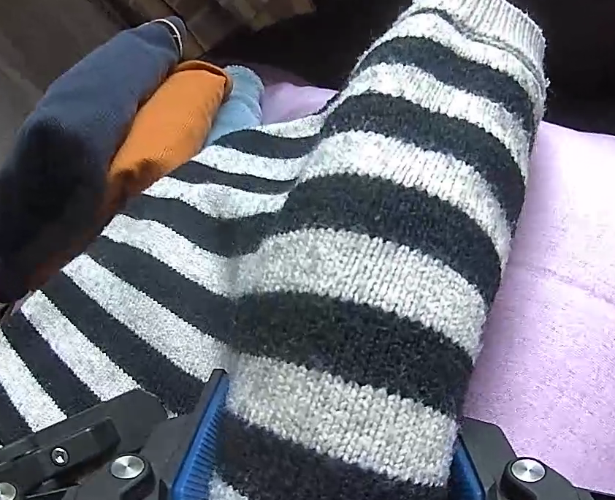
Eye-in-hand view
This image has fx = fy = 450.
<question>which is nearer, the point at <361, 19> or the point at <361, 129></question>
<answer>Going with the point at <361, 129>.</answer>
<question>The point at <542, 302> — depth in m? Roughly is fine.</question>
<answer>Its depth is about 0.11 m.</answer>
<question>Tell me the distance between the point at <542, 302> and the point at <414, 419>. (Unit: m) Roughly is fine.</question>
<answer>Somewhere around 0.06 m.</answer>
